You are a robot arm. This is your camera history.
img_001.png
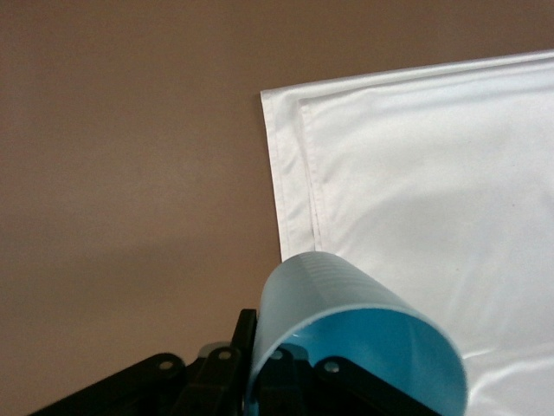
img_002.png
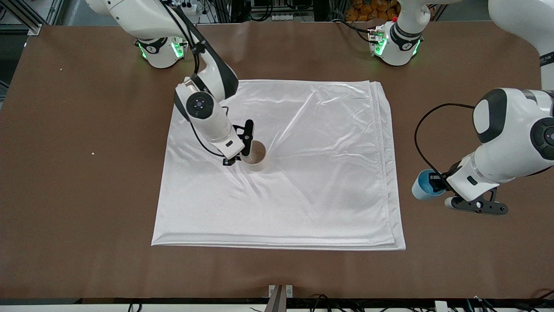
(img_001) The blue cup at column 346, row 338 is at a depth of 18.8 cm.
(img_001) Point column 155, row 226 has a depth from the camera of 40.8 cm.
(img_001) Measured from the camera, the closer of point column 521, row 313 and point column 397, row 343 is point column 397, row 343.
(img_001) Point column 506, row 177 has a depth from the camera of 40.2 cm.
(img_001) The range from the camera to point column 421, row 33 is 38.4 cm.
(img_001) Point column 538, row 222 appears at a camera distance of 40.9 cm.
